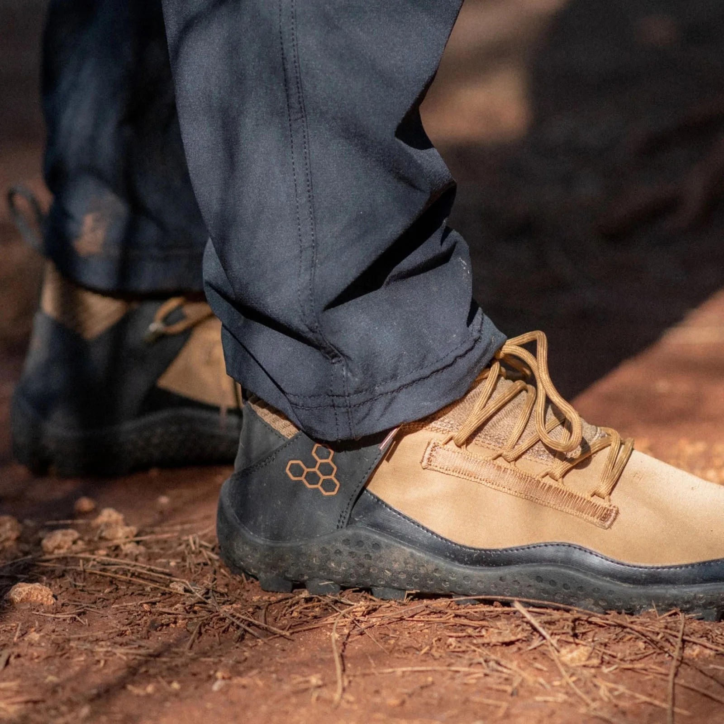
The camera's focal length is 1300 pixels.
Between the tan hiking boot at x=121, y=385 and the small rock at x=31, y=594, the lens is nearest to the small rock.
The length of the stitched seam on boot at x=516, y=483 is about 86 mm.
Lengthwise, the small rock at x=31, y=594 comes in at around 20 mm.
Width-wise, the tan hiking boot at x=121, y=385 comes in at 98 mm.
